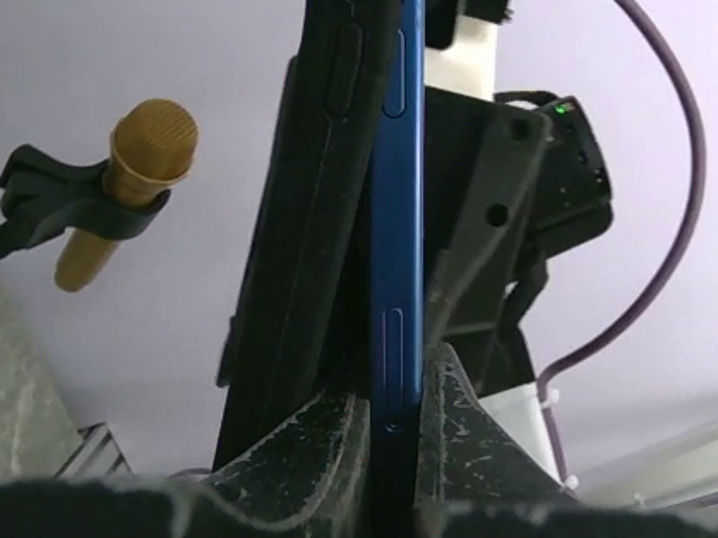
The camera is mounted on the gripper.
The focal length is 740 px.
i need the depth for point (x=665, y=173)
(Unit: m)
0.779 meters

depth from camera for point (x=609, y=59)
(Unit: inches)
29.0 inches

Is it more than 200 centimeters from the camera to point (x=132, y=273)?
no

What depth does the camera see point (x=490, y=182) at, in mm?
243 millimeters

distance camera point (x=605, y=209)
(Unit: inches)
13.9 inches

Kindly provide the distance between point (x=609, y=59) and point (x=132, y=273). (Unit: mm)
542 millimeters

